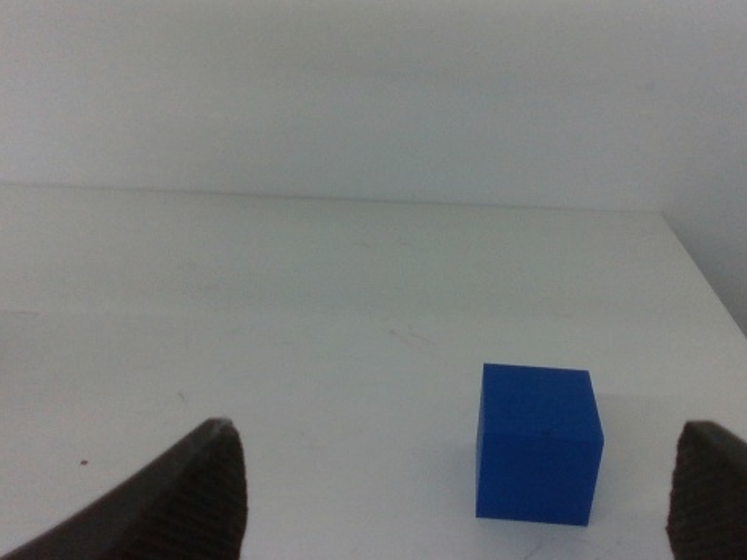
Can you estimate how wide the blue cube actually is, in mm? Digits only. 50
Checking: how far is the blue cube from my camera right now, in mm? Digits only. 287
